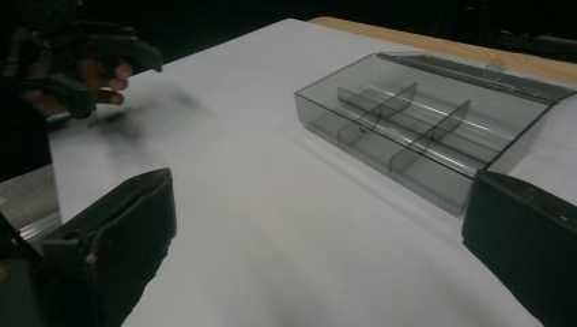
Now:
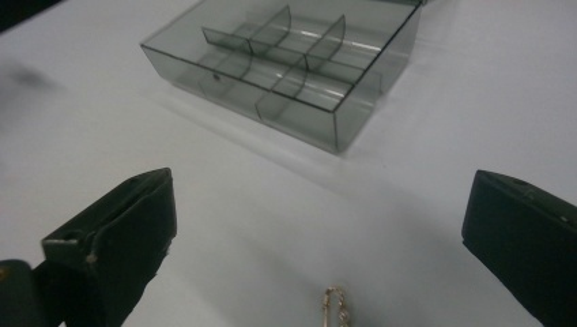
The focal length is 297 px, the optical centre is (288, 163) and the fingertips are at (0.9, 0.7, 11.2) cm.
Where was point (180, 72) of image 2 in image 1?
[314, 119]
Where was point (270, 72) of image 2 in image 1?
[394, 134]
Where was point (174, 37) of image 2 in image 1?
[317, 91]
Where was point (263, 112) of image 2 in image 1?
[394, 165]
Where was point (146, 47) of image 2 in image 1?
[298, 94]
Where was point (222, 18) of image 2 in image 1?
[351, 82]
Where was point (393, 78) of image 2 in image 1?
[514, 163]
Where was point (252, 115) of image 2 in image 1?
[379, 166]
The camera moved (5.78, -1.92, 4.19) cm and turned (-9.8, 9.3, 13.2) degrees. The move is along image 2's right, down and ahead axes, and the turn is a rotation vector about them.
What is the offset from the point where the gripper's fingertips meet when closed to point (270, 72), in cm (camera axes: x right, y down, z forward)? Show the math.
In image 1: (394, 134)
Lens distortion: small
With the camera's turn undone = (394, 134) rotated by (9.8, -9.3, -13.2) degrees = (330, 66)
Disparity in x = 330 - 270 = 60 px
Pixels from centre = 330 - 288 = 42 px
Depth = (focal length · move right - pixels from centre · move ahead) / disparity = (297 · 5.78 - 42 · 4.19) / 60 = (1716.66 - 175.98) / 60 = 1540.68 / 60 = 25.7 cm
Right of the camera = (x - centre x) · depth / focal length = (270 - 288) · 25.7 / 297 = -1.6 cm
Down from the camera = (y - centre y) · depth / focal length = (72 - 163) · 25.7 / 297 = -7.9 cm
From the fingertips = (right, down, depth) - fingertips = (-1.6, -7.9, 25.7) - (0.9, 0.7, 11.2) = (-2.5, -8.6, 14.5) cm
If I closed now, would that point be between the fingertips? no
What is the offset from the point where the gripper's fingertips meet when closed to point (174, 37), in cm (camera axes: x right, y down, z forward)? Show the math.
In image 1: (317, 91)
Lens distortion: small
With the camera's turn undone = (317, 91) rotated by (9.8, -9.3, -13.2) degrees = (245, 35)
Disparity in x = 245 - 174 = 71 px
Pixels from centre = 245 - 288 = -43 px
Depth = (focal length · move right - pixels from centre · move ahead) / disparity = (297 · 5.78 - (-43) · 4.19) / 71 = (1716.66 - (-180.17)) / 71 = 1896.83 / 71 = 26.7 cm
Right of the camera = (x - centre x) · depth / focal length = (174 - 288) · 26.7 / 297 = -10.2 cm
Down from the camera = (y - centre y) · depth / focal length = (37 - 163) · 26.7 / 297 = -11.3 cm
From the fingertips = (right, down, depth) - fingertips = (-10.2, -11.3, 26.7) - (0.9, 0.7, 11.2) = (-11.1, -12.0, 15.5) cm
If I closed now, would that point be between the fingertips? no
